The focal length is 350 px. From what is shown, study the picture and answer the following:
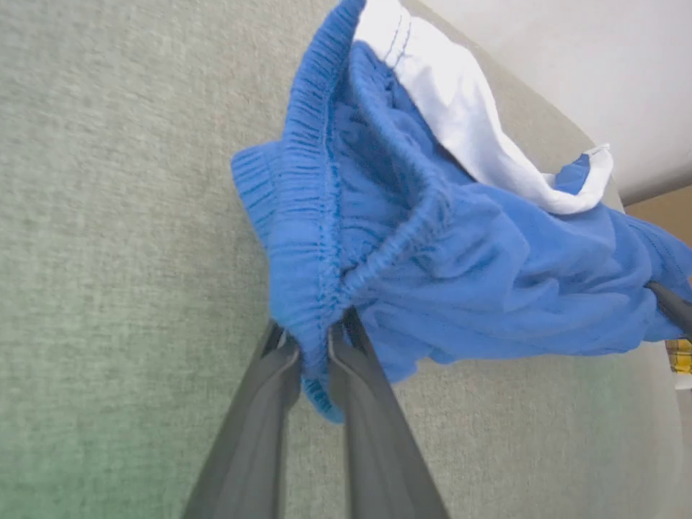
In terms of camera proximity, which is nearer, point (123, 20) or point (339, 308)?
point (339, 308)

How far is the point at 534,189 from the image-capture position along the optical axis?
0.168 metres

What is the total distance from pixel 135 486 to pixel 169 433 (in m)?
0.014

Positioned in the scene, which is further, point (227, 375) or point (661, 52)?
point (661, 52)

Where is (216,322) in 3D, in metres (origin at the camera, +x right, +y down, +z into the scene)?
(-0.040, 0.019, 0.108)

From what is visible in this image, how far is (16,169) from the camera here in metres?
0.086

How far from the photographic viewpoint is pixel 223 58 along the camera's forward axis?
5.33 inches

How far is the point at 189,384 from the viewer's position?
0.330ft

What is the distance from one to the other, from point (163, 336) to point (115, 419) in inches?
0.91

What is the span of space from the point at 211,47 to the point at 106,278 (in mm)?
98

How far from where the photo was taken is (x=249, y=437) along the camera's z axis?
0.059 meters

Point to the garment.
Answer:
(445,274)

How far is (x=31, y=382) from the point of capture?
0.080m

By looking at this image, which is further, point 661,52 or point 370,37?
point 661,52

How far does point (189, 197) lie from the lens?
0.365 feet

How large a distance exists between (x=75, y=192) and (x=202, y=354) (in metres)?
0.058

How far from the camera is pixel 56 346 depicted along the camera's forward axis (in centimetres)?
8.4

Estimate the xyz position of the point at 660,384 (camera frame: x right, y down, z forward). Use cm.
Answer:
(30.7, 12.2, 35.3)
